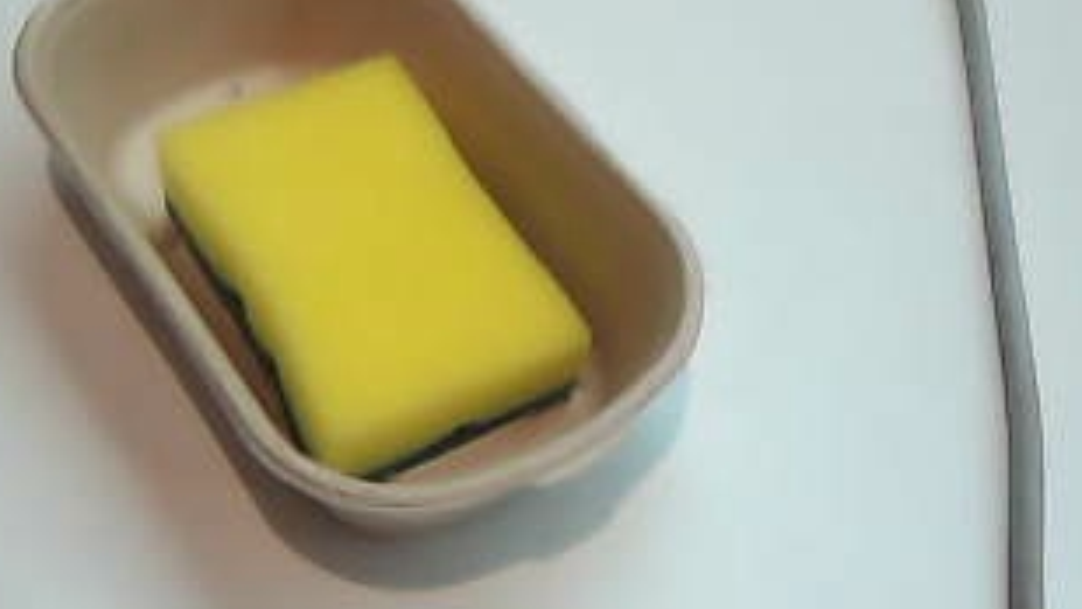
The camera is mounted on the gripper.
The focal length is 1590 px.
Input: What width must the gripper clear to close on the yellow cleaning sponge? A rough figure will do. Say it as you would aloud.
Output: Seven centimetres.
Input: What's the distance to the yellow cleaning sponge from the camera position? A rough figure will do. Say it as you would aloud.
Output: Thirty-seven centimetres.
